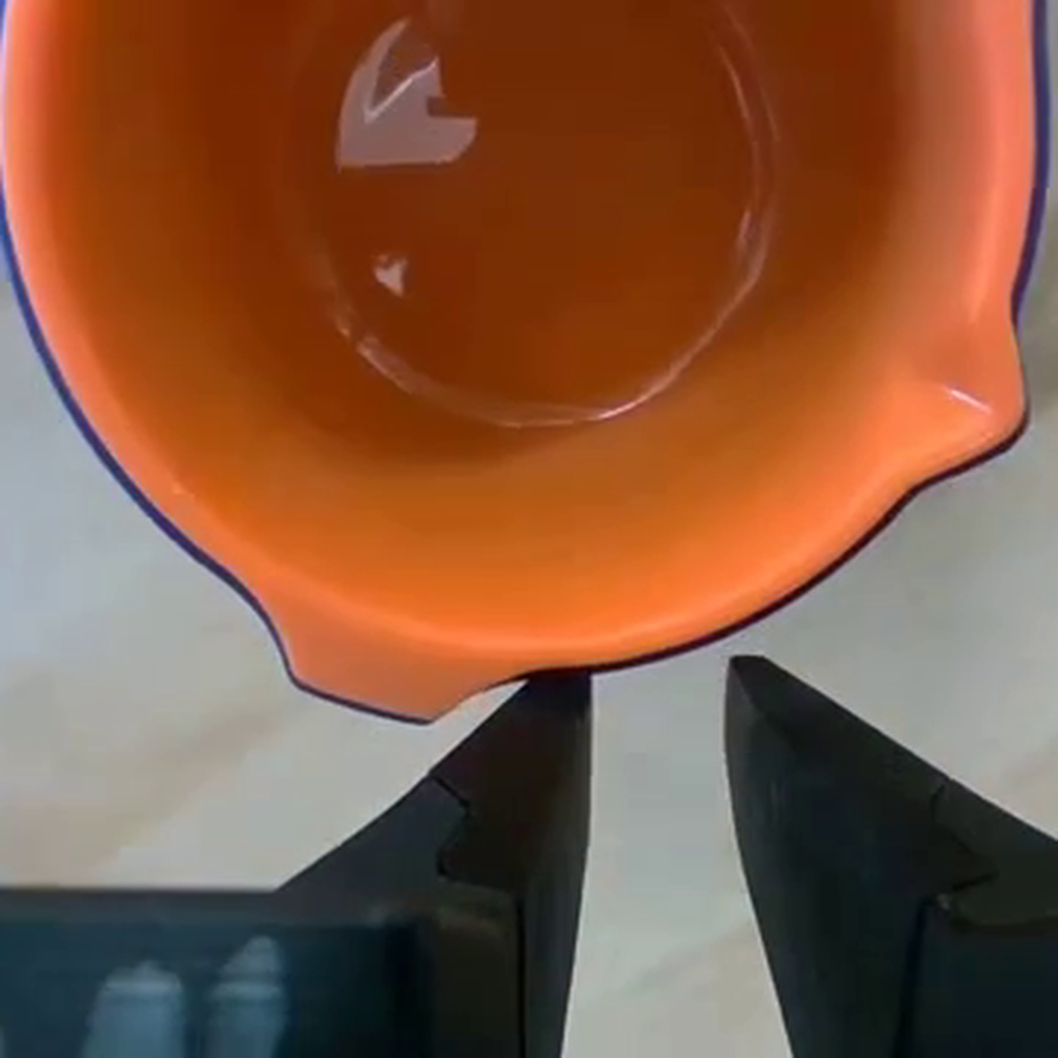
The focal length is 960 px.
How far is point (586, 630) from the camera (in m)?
0.087
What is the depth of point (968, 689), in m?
0.165
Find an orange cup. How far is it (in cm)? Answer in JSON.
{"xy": [521, 280], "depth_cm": 13.0}
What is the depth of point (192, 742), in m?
0.166
